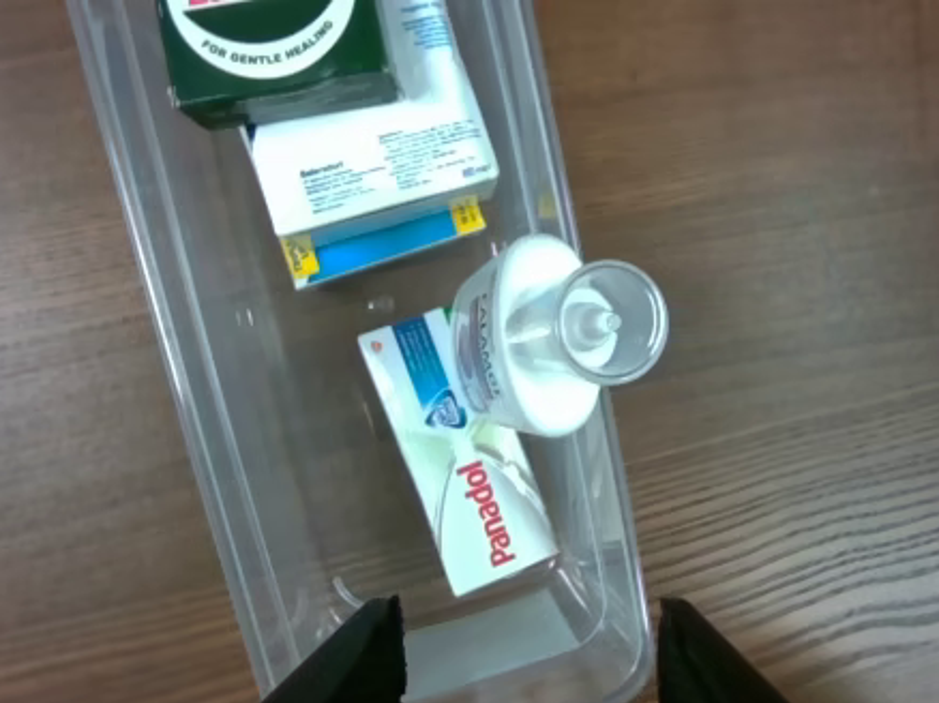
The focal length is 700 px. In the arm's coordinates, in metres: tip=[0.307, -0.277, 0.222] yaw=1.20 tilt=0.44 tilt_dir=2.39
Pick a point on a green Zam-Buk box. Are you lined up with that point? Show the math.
Green Zam-Buk box: pixel (266, 46)
Spot straight below the gripper: (451, 443)
Offset right in the image ≈ -0.059 m
Offset up in the image ≈ 0.128 m
Image right, in the arm's axes = (cos(yaw), sin(yaw)) = (cos(1.20), sin(1.20)) = (0.362, 0.932)
Image up, in the arm's axes = (-sin(yaw), cos(yaw)) = (-0.932, 0.362)
Move = offset right × image right + offset up × image up = -0.059 × (0.362, 0.932) + 0.128 × (-0.932, 0.362) = (-0.141, -0.009) m
New position = tip + move = (0.307, -0.277) + (-0.141, -0.009) = (0.166, -0.286) m
Length of the move = √((-0.141)² + (-0.009)²) = 0.141 m
Lined up (within 0.02 m)? 0.141 ≥ 0.02, so no
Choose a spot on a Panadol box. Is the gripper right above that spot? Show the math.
Panadol box: pixel (472, 483)
Spot straight below the gripper: (451, 443)
Offset right in the image ≈ 0.009 m
Offset up in the image ≈ -0.017 m
Image right, in the arm's axes = (cos(yaw), sin(yaw)) = (cos(1.20), sin(1.20)) = (0.362, 0.932)
Image up, in the arm's axes = (-sin(yaw), cos(yaw)) = (-0.932, 0.362)
Move = offset right × image right + offset up × image up = 0.009 × (0.362, 0.932) + (-0.017) × (-0.932, 0.362) = (0.019, 0.002) m
New position = tip + move = (0.307, -0.277) + (0.019, 0.002) = (0.326, -0.275) m
Length of the move = √(0.019² + 0.002²) = 0.019 m
Lined up (within 0.02 m)? 0.019 < 0.02, so yes
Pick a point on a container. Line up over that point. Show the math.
Container: pixel (172, 365)
Spot straight below the gripper: (451, 443)
Offset right in the image ≈ -0.087 m
Offset up in the image ≈ 0.034 m
Image right, in the arm's axes = (cos(yaw), sin(yaw)) = (cos(1.20), sin(1.20)) = (0.362, 0.932)
Image up, in the arm's axes = (-sin(yaw), cos(yaw)) = (-0.932, 0.362)
Move = offset right × image right + offset up × image up = -0.087 × (0.362, 0.932) + 0.034 × (-0.932, 0.362) = (-0.063, -0.069) m
New position = tip + move = (0.307, -0.277) + (-0.063, -0.069) = (0.244, -0.346) m
Length of the move = √((-0.063)² + (-0.069)²) = 0.093 m
Lined up to begin with (within 0.02 m)? 0.093 ≥ 0.02, so no
